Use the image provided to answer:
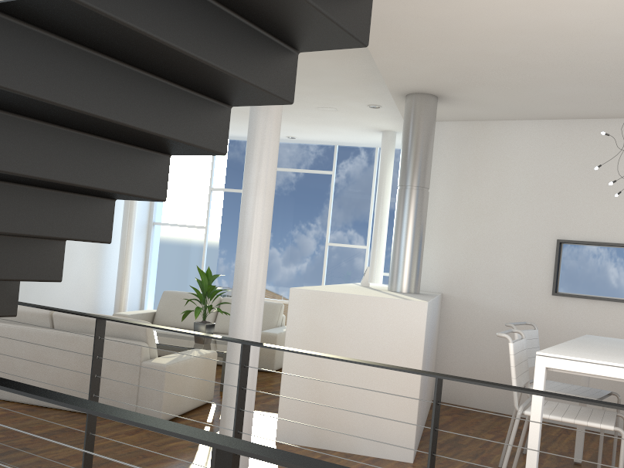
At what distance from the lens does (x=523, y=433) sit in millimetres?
3260

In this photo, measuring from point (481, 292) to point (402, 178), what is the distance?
46.9 inches

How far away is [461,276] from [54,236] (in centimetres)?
362

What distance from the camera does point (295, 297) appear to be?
372 centimetres

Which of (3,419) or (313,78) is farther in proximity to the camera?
(313,78)

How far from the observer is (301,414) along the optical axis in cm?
368

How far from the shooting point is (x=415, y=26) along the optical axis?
3410mm

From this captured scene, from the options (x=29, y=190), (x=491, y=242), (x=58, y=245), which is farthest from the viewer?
(x=491, y=242)

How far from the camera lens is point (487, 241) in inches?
205

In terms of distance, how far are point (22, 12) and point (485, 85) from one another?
3309mm

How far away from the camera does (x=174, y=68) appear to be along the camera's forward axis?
74.5 inches

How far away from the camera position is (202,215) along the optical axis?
28.3 ft

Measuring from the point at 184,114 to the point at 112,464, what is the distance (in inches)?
69.7

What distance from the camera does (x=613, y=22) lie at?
3.12m

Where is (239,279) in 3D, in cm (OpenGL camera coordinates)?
(-32, -21, -306)

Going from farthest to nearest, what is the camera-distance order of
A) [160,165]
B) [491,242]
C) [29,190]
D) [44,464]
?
[491,242] > [44,464] > [160,165] > [29,190]

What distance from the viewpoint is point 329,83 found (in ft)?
17.9

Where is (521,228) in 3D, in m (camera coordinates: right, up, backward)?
(1.56, 0.04, -5.10)

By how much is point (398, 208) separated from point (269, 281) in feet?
12.9

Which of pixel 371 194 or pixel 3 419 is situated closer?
pixel 3 419

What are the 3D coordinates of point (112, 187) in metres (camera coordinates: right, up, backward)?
(-0.64, 0.15, -2.20)

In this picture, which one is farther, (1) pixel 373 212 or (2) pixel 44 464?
(1) pixel 373 212

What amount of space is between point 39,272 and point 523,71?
285 cm
